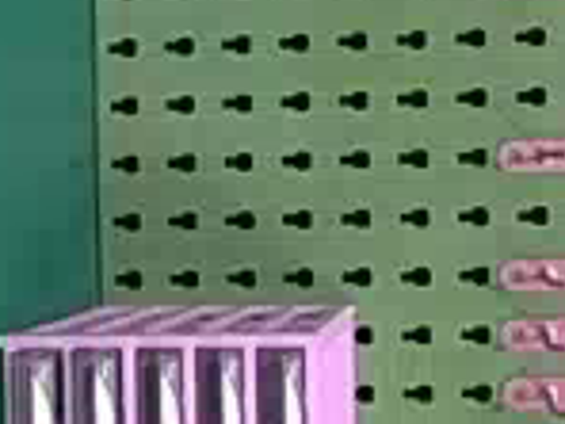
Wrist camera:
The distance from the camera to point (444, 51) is 27 in.
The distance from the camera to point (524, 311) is 26 in.
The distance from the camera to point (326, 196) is 28 in.
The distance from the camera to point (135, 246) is 29 in.
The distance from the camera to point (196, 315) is 27 in.
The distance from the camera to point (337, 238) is 28 in.
